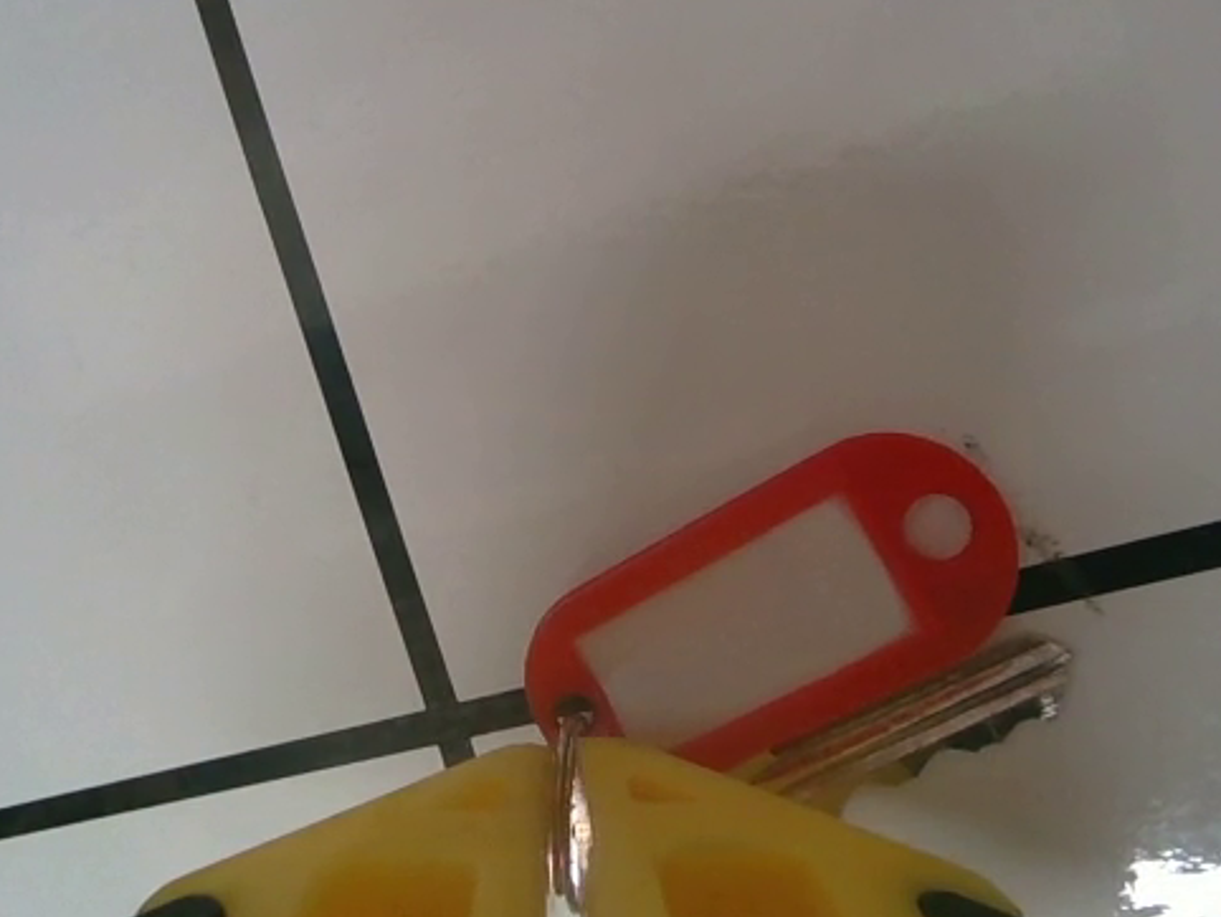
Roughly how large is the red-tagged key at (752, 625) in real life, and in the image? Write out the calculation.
Physical size: about 5.0 cm
Endpoints: (546, 729), (1002, 501)
Apparent size = sqrt((1002 - 546)^2 + (729 - 501)^2) = 510 px
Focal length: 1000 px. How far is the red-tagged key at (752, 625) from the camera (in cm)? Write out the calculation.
Depth = focal length * physical size / apparent size = 1000 * 5.0 / 510 = 9.8 cm
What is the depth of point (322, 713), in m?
0.114
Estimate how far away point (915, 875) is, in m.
0.065
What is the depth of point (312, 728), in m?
0.115
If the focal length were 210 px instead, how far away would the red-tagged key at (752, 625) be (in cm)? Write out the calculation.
Depth = focal length * physical size / apparent size = 210 * 5.0 / 510 = 2.1 cm
